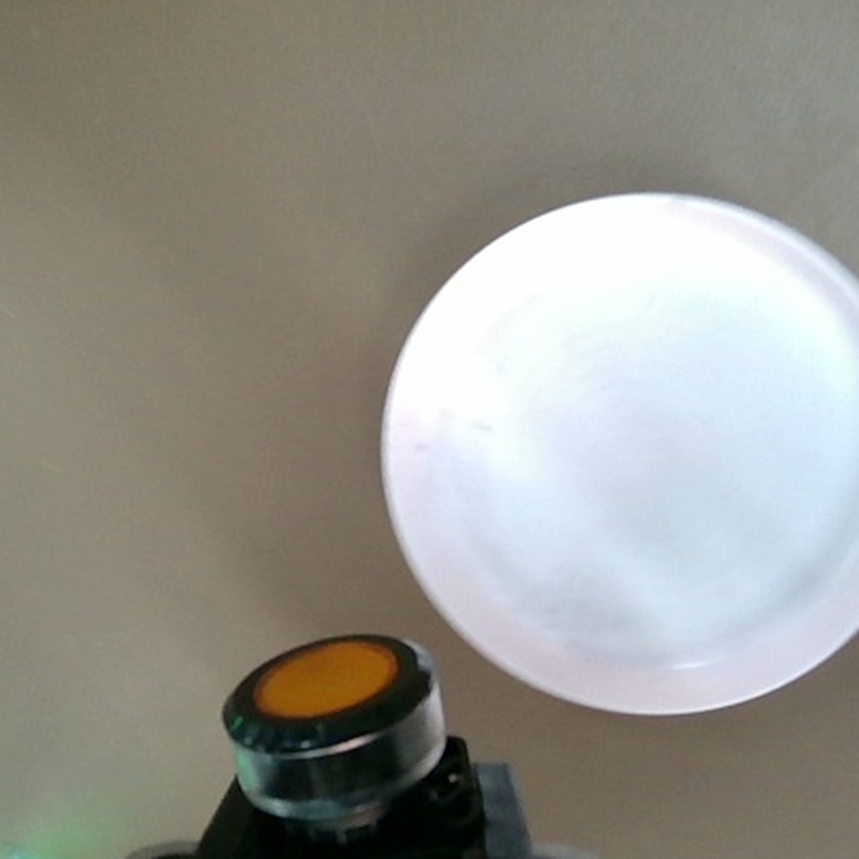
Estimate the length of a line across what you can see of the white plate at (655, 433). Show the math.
Physical span ≈ 18.3 cm
Edges: (654, 195), (654, 712)
Apparent span = 712 - 195 = 517 px
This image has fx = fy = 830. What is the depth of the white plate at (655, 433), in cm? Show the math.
Depth = focal length * physical span / apparent span = 830 * 18.3 / 517 = 29.4 cm
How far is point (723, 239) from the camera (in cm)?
26.2
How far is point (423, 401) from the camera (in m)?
0.320
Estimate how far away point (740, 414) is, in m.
0.279
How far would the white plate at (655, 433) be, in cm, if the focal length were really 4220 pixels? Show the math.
Depth = focal length * physical span / apparent span = 4220 * 18.3 / 517 = 149.4 cm
